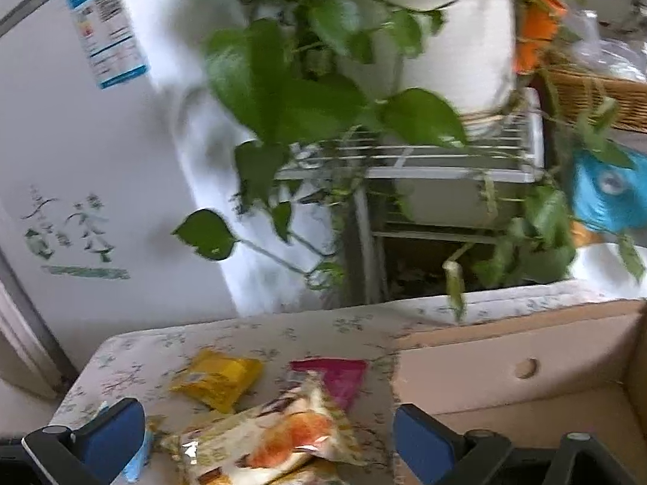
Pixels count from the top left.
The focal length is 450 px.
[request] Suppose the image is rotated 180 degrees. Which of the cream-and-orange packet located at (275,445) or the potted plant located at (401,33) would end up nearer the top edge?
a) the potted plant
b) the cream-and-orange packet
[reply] b
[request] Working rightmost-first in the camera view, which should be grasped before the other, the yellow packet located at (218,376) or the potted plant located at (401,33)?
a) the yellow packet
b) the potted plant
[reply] b
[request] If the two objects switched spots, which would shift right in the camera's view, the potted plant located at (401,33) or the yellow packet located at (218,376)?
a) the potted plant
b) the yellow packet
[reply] b
